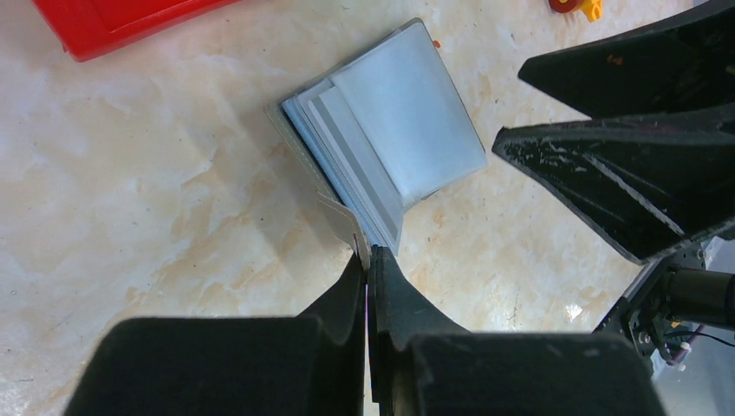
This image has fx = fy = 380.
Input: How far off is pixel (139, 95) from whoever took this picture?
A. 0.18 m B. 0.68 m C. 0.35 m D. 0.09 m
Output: A
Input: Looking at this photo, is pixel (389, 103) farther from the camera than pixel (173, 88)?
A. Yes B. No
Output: A
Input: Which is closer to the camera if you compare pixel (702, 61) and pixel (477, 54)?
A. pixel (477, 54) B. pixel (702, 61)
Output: B
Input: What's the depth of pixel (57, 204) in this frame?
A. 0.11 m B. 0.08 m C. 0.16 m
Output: C
